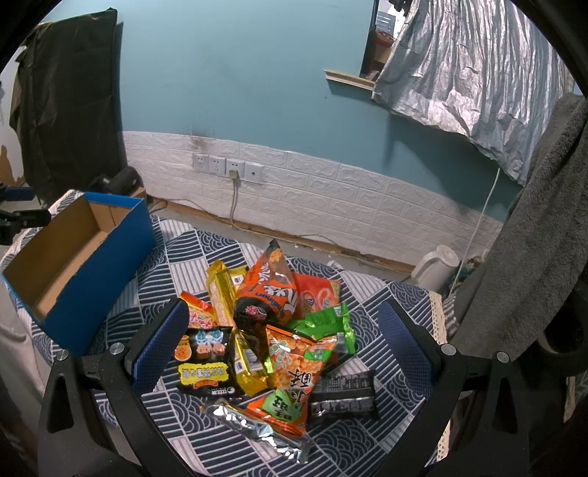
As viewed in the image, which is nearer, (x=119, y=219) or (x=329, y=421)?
(x=329, y=421)

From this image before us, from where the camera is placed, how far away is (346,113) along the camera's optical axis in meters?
0.660

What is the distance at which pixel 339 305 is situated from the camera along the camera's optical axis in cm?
32.4

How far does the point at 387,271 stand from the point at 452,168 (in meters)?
0.551

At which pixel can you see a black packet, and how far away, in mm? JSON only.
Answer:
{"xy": [204, 363], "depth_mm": 246}

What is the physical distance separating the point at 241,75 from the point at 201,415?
3.034 feet

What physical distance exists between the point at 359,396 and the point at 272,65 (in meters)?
0.894

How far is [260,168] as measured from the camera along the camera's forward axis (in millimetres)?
873

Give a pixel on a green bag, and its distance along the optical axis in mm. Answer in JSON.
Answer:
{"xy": [327, 322], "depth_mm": 294}

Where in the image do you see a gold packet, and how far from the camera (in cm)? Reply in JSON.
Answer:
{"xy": [224, 297], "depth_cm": 33.3}

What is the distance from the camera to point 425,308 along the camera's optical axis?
1.260 ft

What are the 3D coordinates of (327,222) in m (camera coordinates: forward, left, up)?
(0.950, -0.181, 0.066)

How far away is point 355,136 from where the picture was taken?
0.700 m

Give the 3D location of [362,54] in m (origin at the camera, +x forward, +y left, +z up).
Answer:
(0.510, -0.247, 0.579)

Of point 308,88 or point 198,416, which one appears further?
point 308,88

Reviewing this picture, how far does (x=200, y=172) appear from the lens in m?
0.952

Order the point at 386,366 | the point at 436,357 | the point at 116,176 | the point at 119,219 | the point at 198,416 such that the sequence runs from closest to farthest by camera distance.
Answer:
the point at 436,357 < the point at 198,416 < the point at 386,366 < the point at 119,219 < the point at 116,176

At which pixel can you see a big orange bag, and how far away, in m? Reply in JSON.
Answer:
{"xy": [271, 290], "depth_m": 0.285}

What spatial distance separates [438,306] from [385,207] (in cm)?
52.7

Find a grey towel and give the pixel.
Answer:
(543, 228)

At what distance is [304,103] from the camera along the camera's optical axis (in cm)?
67.4

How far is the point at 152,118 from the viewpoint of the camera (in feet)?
2.696
